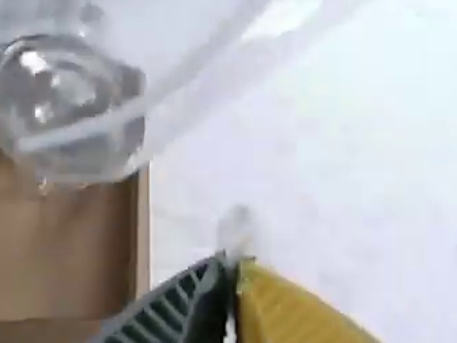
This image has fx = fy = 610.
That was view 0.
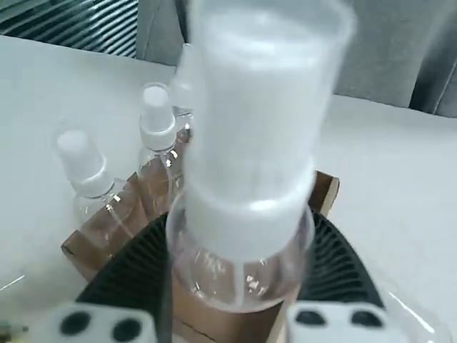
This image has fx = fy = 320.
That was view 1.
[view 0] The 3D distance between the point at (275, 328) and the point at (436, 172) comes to 10.7 inches.
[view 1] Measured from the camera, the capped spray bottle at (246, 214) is 3.6 inches away.
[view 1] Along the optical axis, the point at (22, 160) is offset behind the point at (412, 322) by 4.7 inches.
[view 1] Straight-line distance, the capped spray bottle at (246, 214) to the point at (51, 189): 12.3 inches.
